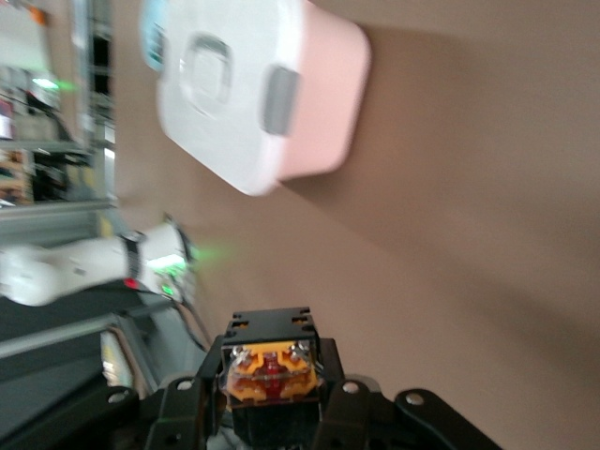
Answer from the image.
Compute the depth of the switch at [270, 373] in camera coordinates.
~12.4cm
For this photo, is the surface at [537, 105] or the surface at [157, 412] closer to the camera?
the surface at [157, 412]
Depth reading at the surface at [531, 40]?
~32.5cm
